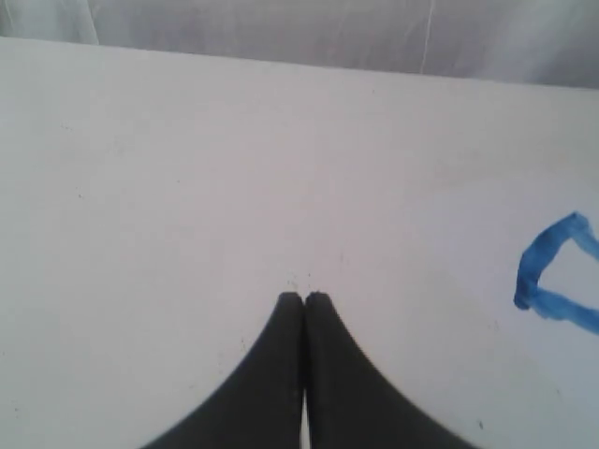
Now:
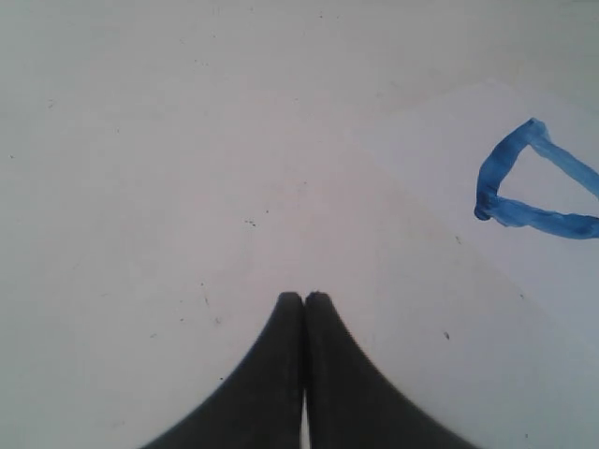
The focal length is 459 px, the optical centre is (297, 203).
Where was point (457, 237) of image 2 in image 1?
[495, 323]
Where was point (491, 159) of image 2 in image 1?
[533, 248]
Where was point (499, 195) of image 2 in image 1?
[539, 285]
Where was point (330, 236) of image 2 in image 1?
[370, 306]
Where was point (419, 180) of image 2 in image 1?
[460, 260]
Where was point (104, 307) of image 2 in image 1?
[152, 350]
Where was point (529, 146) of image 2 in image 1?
[571, 239]
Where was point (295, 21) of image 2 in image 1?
[349, 93]
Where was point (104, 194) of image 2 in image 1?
[162, 240]
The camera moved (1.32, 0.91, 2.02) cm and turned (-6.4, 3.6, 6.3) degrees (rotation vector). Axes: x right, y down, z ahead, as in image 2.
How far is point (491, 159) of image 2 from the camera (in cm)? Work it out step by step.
Same point in image 1: (533, 248)
Lens distortion: small
With the camera's turn undone = (533, 248) rotated by (6.4, -3.6, -6.3) degrees = (498, 172)
Disparity in y = 172 − 159 = 13 px
Pixels from centre = 172 − 203 = -31 px
Depth = (focal length × move down − pixels from centre × move ahead) ÷ disparity = (459 × 0.91 − (-31) × 2.02) ÷ 13 = (417.69 − (-62.62)) ÷ 13 = 480.31 ÷ 13 = 36.9 cm
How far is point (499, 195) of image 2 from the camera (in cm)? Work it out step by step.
Same point in image 1: (539, 285)
Lens distortion: small
With the camera's turn undone = (539, 285) rotated by (6.4, -3.6, -6.3) degrees = (505, 207)
Disparity in y = 207 − 195 = 12 px
Pixels from centre = 207 − 203 = 4 px
Depth = (focal length × move down − pixels from centre × move ahead) ÷ disparity = (459 × 0.91 − 4 × 2.02) ÷ 12 = (417.69 − 8.08) ÷ 12 = 409.61 ÷ 12 = 34.1 cm
